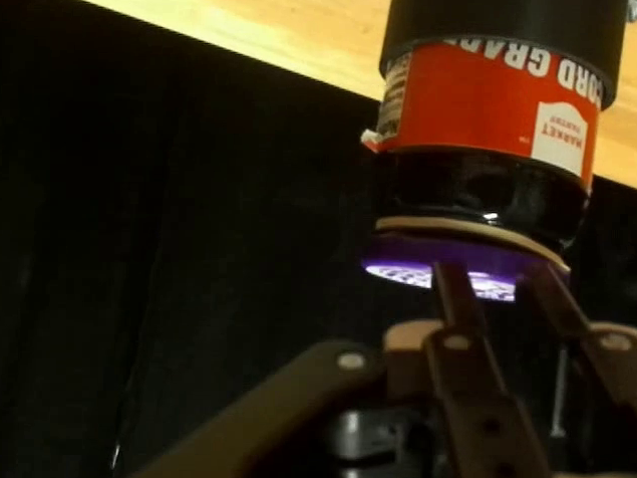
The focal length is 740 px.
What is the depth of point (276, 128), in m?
0.776
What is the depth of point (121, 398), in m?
0.696
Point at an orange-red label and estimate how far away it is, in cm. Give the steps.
Location: (500, 96)
Opposite edges: (387, 86), (597, 122)
Span in pixels = √((597 − 387)² + (122 − 86)²) = 213 px
Physical span ≈ 6.4 cm
Distance = focal length × physical span ÷ span in pixels = 740 × 6.4 ÷ 213 = 22.2 cm
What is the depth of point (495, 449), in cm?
9.2
